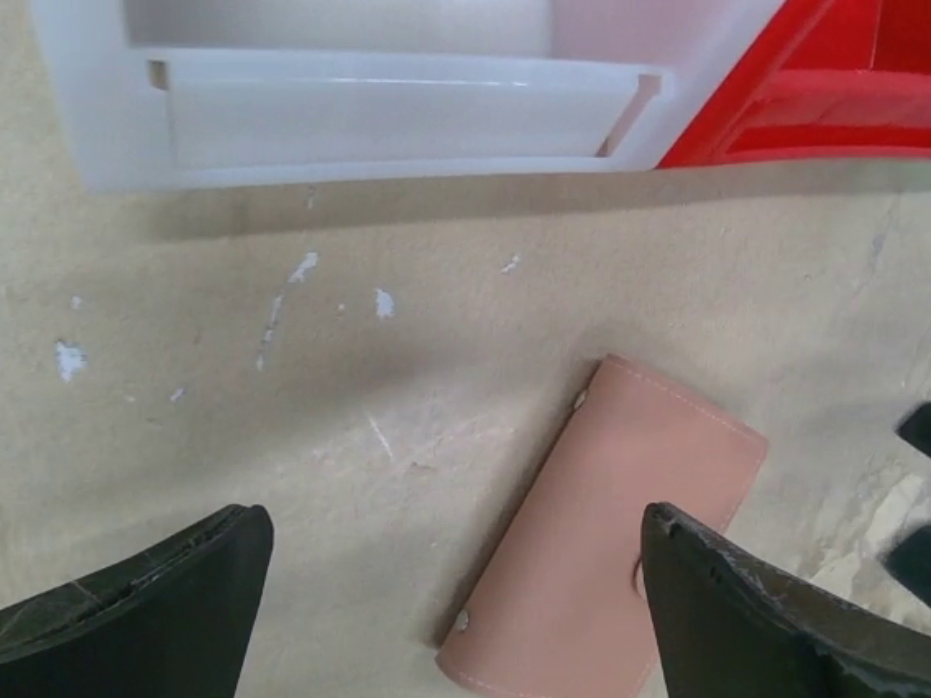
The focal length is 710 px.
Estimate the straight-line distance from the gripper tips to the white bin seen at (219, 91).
~9.0 centimeters.
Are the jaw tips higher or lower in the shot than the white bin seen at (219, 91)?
Lower.
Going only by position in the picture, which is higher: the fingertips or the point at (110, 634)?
The fingertips.
